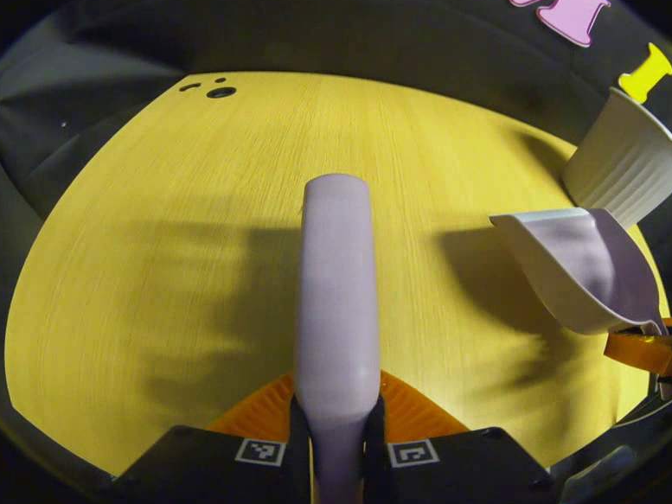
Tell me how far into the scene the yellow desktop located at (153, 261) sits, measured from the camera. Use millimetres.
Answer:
Depth: 204 mm.
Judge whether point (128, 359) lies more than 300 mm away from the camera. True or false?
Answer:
False
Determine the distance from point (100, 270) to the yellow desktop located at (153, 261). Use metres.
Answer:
Close to 0.064 m.
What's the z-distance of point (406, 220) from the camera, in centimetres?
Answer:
Looks like 25.2 cm.
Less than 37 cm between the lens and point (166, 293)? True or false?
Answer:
True
